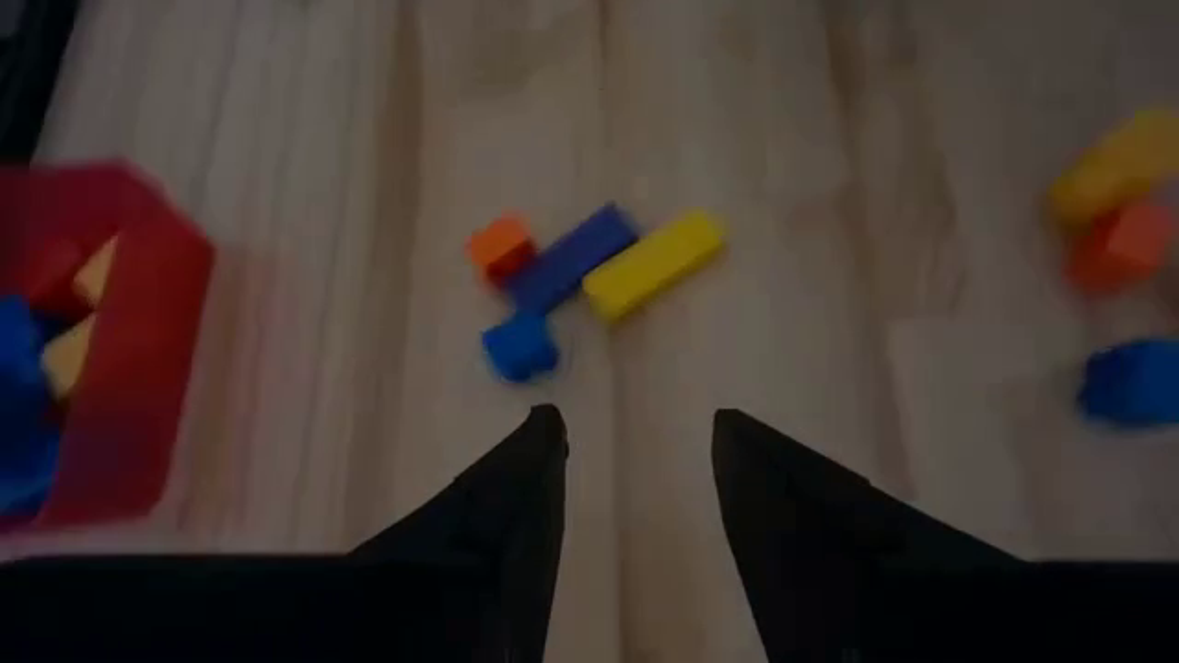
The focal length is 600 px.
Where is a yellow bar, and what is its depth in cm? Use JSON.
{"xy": [686, 242], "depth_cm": 30.8}
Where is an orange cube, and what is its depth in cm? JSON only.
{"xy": [1119, 255], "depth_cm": 26.6}
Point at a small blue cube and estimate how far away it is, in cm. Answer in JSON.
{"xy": [518, 341], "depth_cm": 28.5}
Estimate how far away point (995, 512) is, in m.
0.267
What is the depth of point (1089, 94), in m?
0.324
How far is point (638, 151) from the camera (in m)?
0.346
